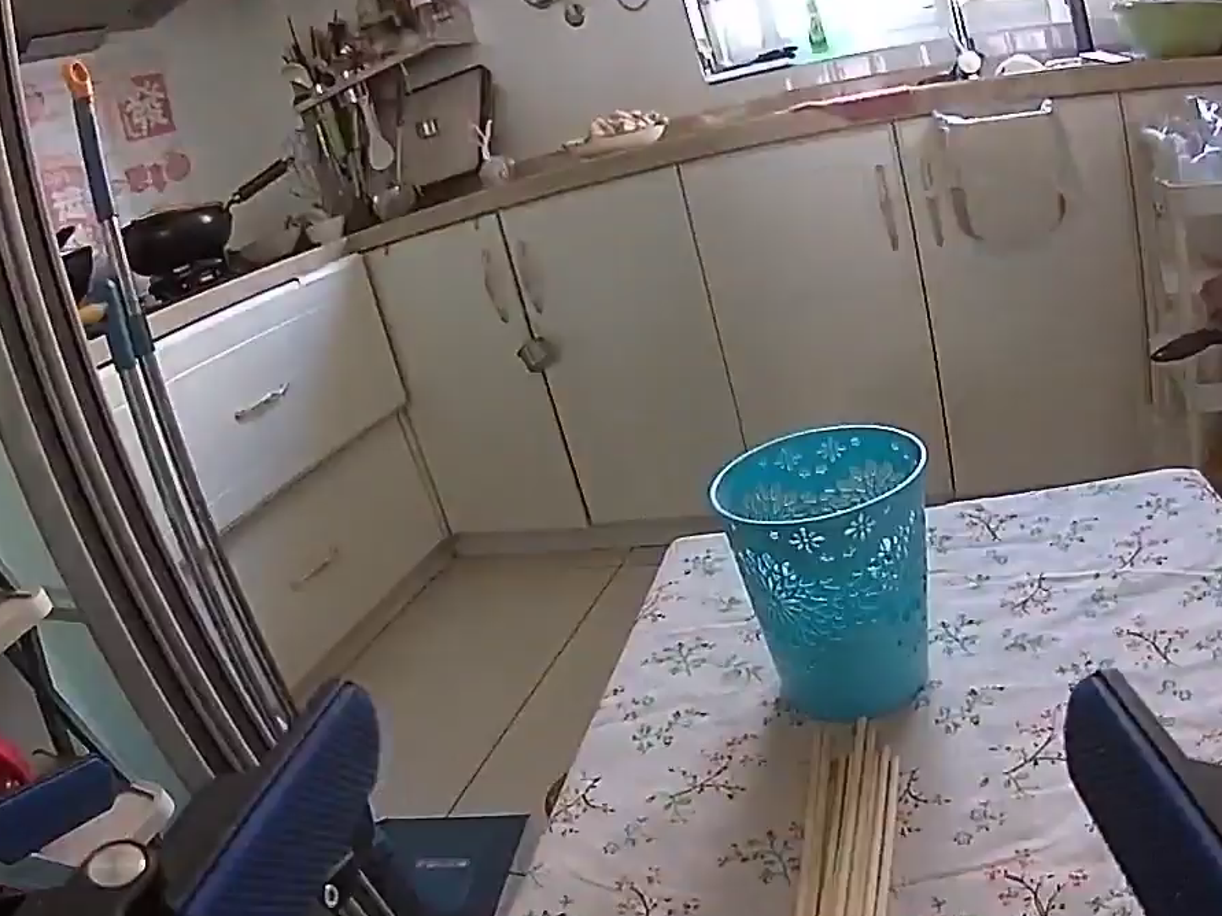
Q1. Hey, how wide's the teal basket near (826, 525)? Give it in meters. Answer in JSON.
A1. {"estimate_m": 0.112}

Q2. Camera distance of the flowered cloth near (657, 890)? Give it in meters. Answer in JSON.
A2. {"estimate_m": 0.416}

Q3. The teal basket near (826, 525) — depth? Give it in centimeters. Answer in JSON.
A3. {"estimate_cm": 45.4}

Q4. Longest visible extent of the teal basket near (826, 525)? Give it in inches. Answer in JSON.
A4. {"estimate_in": 7.6}

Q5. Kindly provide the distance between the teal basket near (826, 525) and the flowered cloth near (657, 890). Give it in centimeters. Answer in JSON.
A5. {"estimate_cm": 22.3}

